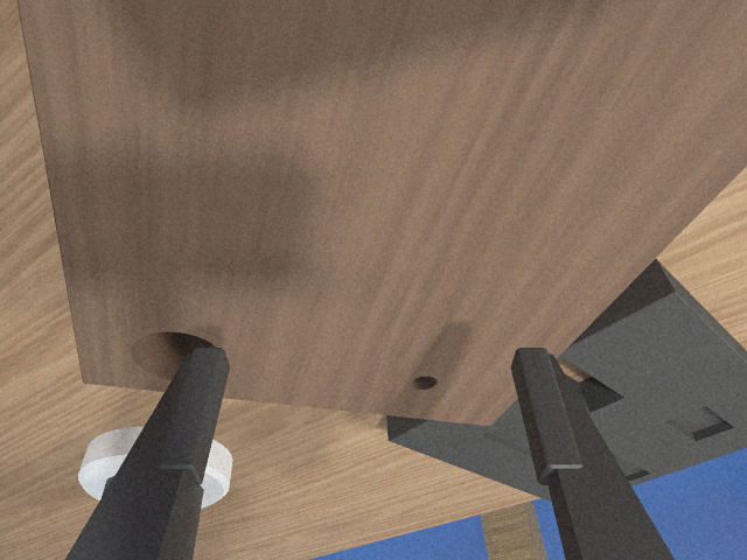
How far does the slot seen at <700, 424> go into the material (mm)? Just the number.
5
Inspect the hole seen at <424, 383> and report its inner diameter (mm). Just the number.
10
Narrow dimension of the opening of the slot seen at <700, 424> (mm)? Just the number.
23
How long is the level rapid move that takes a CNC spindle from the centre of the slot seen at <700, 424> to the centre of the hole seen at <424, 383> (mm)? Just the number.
206
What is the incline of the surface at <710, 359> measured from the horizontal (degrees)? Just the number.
0
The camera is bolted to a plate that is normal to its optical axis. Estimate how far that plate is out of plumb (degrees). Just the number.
42
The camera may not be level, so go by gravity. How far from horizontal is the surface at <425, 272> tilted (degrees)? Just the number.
0
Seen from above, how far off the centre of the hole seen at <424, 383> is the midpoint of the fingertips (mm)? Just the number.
63
